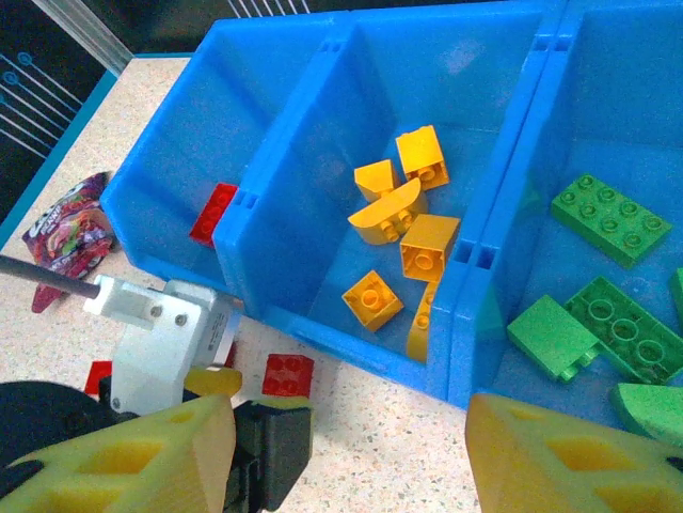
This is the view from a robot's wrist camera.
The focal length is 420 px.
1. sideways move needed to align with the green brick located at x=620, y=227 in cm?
17.4 right
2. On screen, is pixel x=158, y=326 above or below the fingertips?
above
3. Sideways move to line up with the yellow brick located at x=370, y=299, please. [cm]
1.9 right
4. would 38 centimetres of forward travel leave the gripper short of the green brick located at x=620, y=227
nope
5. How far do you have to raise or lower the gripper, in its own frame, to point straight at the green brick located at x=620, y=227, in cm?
2.5 down
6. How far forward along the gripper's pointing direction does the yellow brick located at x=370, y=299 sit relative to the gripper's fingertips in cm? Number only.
20.3
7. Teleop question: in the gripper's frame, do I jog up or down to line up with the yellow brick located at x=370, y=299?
down
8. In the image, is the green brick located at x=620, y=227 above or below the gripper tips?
above
